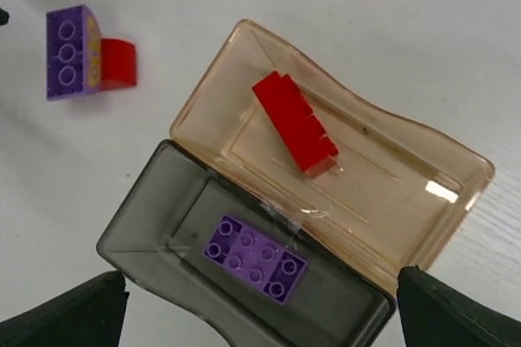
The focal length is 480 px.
Judging by the camera view, is the red lego seen at (313, 151) farther away than 8cm from the gripper's fingertips, straight-line?
1. No
2. Yes
Answer: 2
To reach the red lego seen at (313, 151), which vertical direction in the picture must the purple brick seen at (244, 251) travel?
1. up
2. down
Answer: 1
Hey, the gripper's getting a bit close to the purple brick seen at (244, 251) — which way should it scoot sideways to back off?
1. left
2. right
Answer: 2
